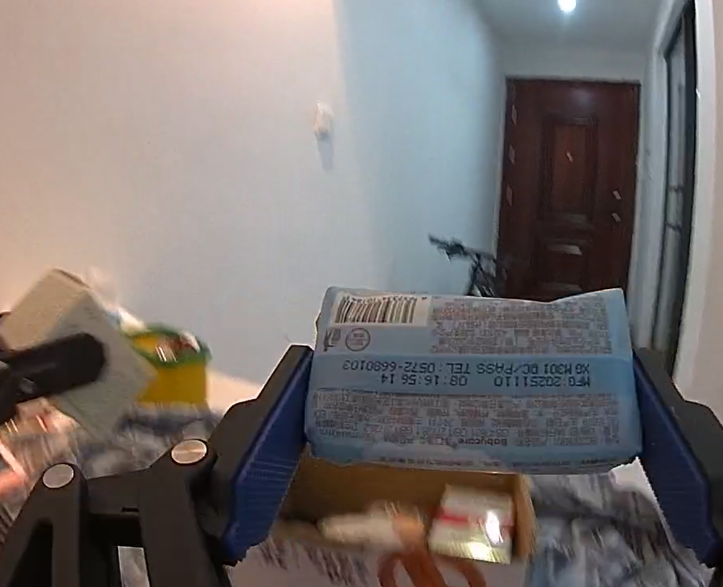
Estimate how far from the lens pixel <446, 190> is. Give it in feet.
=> Somewhere near 9.3 ft.
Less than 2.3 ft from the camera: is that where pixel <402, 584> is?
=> yes
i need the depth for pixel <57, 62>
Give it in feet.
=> It's about 2.3 ft away.
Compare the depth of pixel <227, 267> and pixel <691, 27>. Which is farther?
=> Looks like pixel <691, 27>.
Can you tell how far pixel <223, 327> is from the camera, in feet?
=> About 4.1 ft.
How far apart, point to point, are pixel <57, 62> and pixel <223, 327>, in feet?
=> They're about 2.5 ft apart.
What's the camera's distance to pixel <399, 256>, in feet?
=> Estimated at 7.5 ft.
